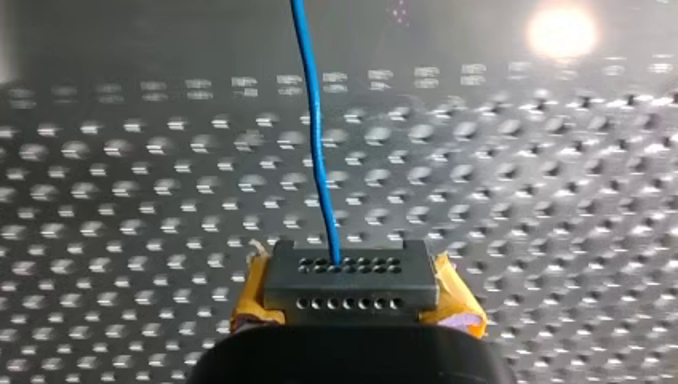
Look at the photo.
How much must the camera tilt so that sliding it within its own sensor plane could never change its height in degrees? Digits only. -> 20
